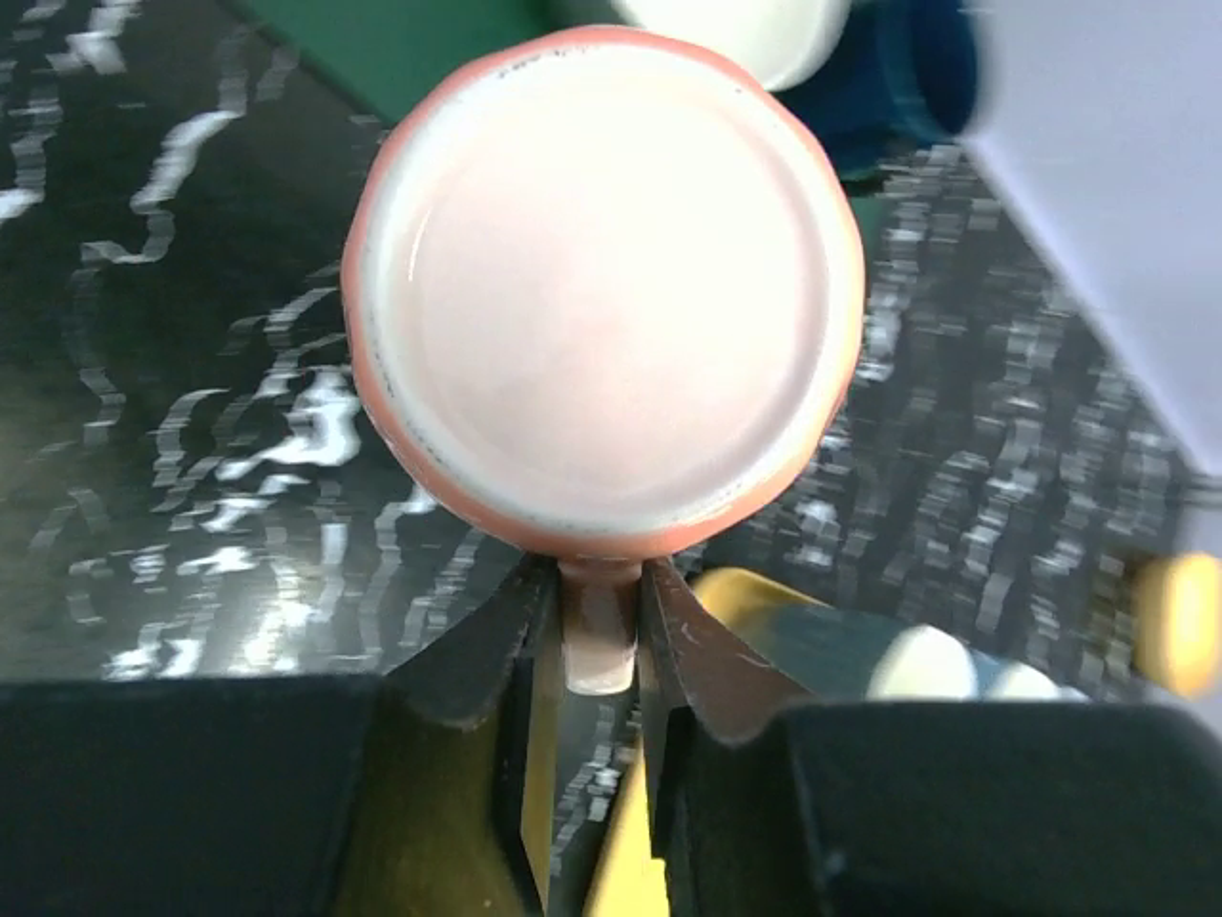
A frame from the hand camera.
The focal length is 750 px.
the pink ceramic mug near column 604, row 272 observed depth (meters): 0.107
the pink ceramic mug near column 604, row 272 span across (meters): 0.076
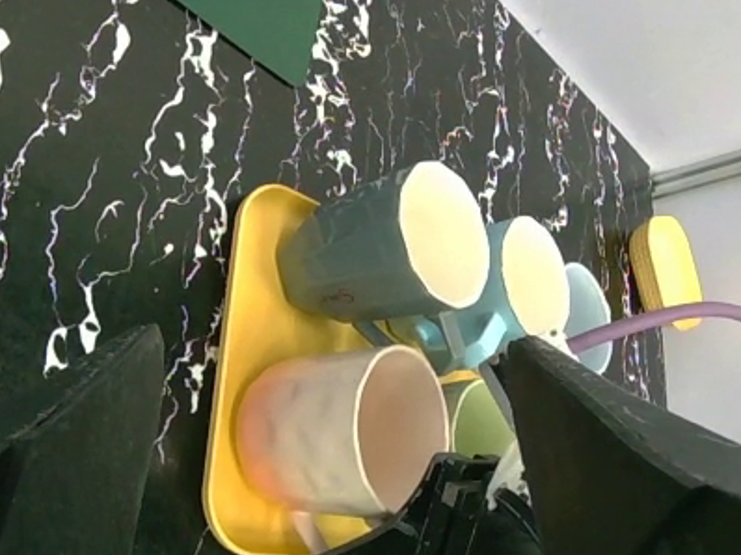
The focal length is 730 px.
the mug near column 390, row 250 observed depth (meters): 0.383
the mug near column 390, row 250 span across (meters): 0.076
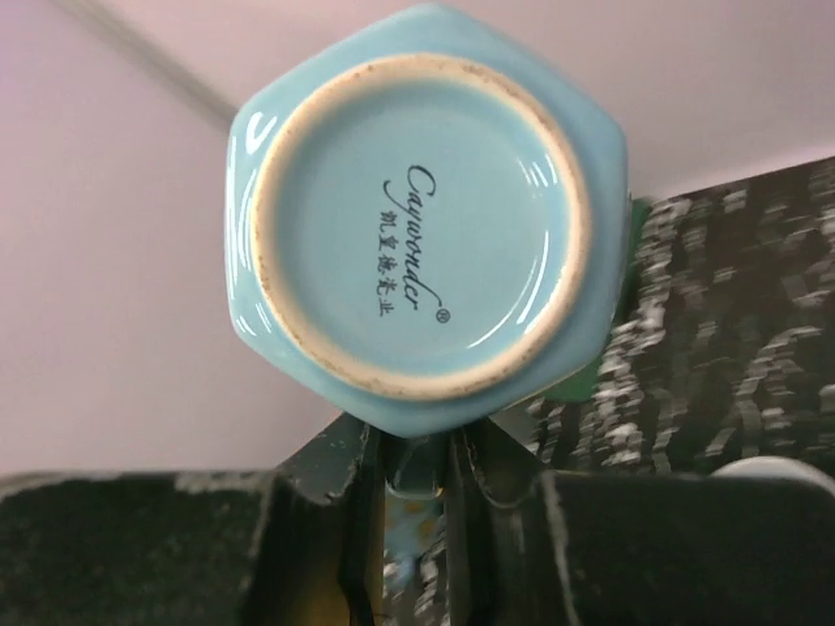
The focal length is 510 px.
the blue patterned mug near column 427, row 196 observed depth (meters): 0.075
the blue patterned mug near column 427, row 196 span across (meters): 0.068
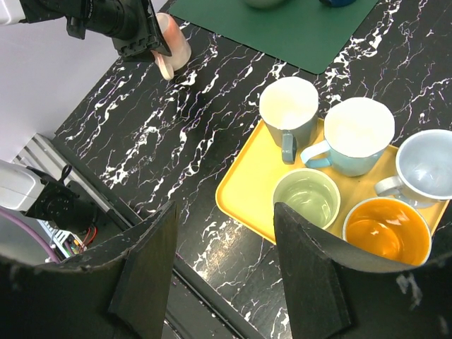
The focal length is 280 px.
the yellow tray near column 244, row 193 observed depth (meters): 0.473
